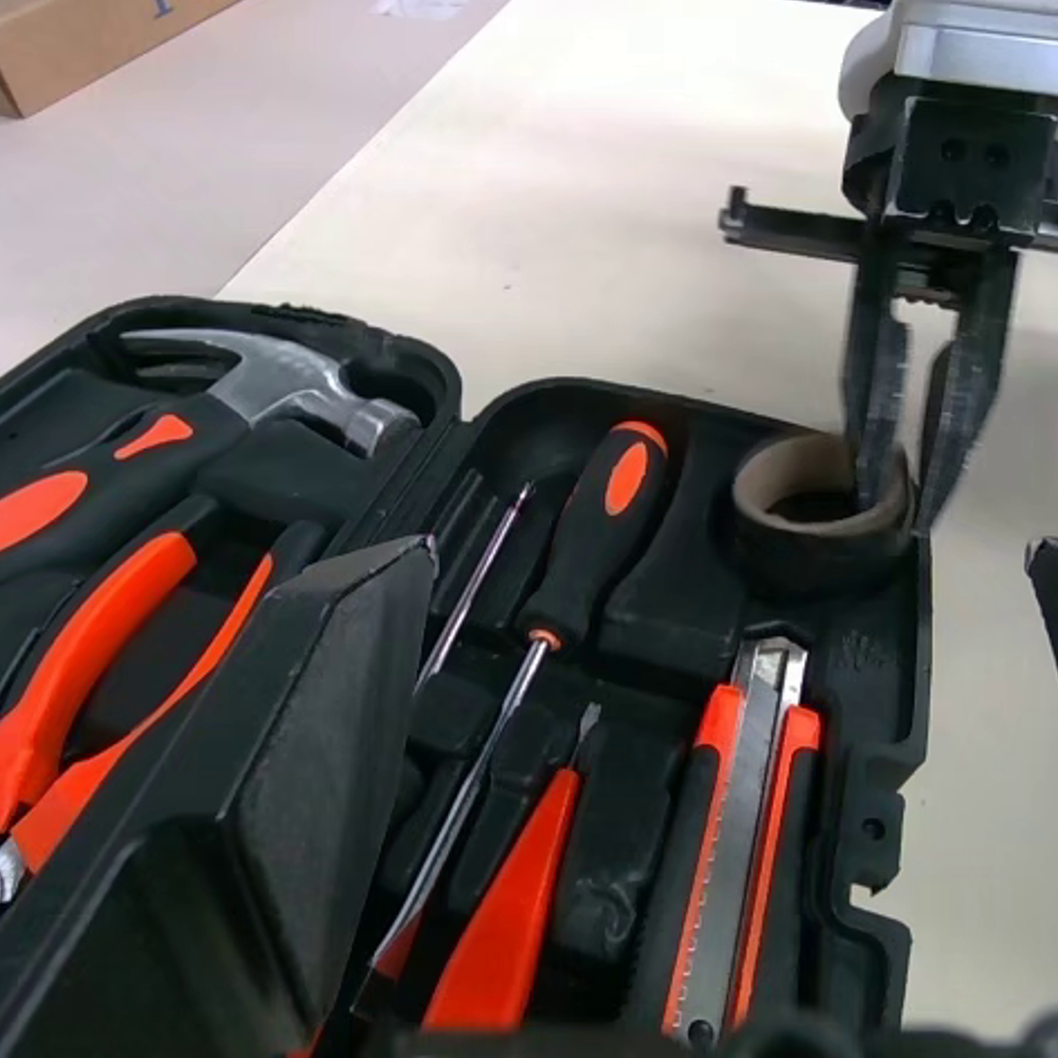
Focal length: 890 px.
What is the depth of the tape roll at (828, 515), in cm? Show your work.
Physical span ≈ 4.8 cm
Endpoints: (736, 515), (911, 515)
Span in the image = 911 - 736 = 175 px
Distance = focal length · physical span / span in the image = 890 · 4.8 / 175 = 24.4 cm
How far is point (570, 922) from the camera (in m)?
0.182
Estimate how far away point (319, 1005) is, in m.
0.069
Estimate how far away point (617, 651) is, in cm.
22.8
